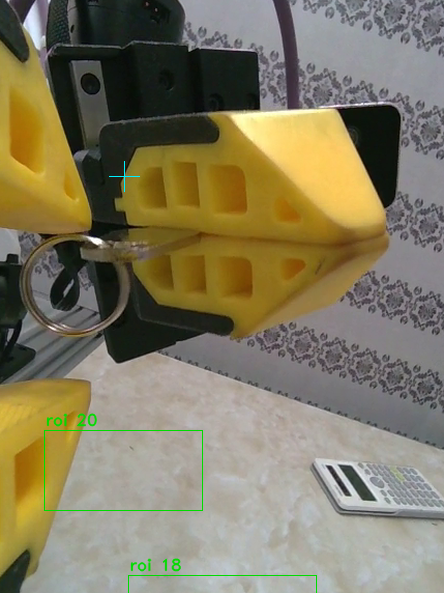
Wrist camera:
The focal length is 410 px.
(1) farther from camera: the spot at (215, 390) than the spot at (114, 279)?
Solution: yes
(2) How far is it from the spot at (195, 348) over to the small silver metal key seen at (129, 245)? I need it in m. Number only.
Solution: 0.675
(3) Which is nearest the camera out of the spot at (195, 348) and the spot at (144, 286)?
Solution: spot at (144, 286)
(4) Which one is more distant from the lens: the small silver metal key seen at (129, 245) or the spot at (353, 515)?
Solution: spot at (353, 515)
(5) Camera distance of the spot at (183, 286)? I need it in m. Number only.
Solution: 0.105
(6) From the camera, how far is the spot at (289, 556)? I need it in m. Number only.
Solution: 0.364
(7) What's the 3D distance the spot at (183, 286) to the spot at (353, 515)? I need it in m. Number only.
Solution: 0.447
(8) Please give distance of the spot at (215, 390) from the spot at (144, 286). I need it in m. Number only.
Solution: 0.530
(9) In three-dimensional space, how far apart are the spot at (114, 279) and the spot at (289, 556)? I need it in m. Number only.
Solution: 0.350
